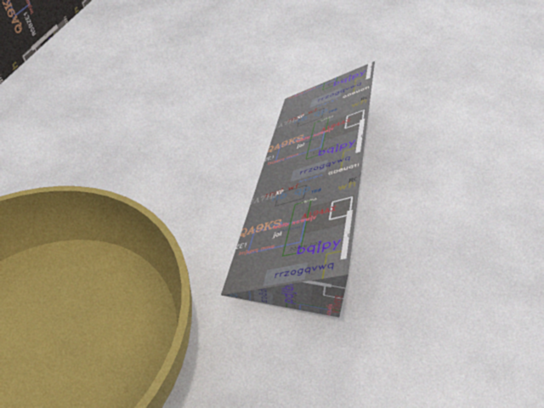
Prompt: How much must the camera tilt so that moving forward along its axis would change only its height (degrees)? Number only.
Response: 41

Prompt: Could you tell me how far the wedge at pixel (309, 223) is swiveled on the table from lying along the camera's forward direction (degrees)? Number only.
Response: 13

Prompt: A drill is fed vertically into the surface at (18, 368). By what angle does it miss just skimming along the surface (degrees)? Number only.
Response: 90

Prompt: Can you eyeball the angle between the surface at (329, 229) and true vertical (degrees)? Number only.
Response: 57

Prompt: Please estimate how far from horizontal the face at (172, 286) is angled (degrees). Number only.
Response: 68

